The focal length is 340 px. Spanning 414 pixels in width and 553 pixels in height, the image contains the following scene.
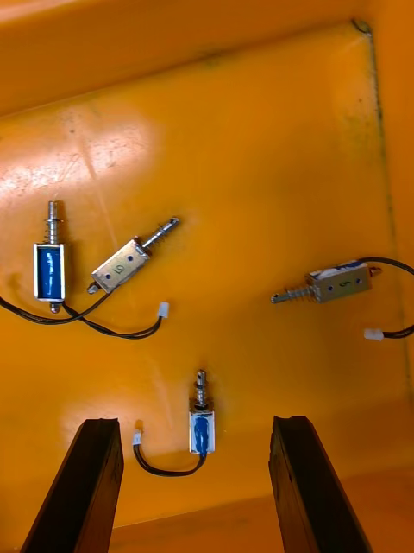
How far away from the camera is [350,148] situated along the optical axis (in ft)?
0.59

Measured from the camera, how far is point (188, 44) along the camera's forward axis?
14.9 cm

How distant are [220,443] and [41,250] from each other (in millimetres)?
162

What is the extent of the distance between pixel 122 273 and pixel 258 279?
0.249 ft

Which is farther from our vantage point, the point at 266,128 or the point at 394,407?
the point at 394,407

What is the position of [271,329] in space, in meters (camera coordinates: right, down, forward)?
(0.043, 0.036, 0.201)

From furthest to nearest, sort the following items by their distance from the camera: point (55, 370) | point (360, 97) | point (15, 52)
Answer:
point (55, 370) → point (360, 97) → point (15, 52)

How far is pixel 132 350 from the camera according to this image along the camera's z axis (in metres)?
0.20

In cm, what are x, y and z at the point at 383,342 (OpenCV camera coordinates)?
(11.2, 4.5, 20.5)

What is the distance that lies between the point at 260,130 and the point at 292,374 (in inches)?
5.64

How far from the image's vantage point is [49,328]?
0.654ft

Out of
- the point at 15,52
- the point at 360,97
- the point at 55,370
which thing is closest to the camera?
the point at 15,52

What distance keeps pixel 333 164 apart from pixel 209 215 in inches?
2.83

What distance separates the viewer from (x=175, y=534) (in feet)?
0.73

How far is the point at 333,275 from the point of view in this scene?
17.9cm

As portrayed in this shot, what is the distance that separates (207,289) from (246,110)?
98 mm

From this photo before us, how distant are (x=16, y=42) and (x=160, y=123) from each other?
2.90 inches

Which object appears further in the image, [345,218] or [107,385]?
[107,385]

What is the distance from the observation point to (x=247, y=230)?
0.617 ft

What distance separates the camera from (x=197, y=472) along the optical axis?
22.5cm

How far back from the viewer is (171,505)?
23.0cm

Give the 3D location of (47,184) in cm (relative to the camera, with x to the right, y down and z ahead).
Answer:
(-8.1, -4.5, 18.1)

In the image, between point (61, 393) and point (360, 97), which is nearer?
point (360, 97)
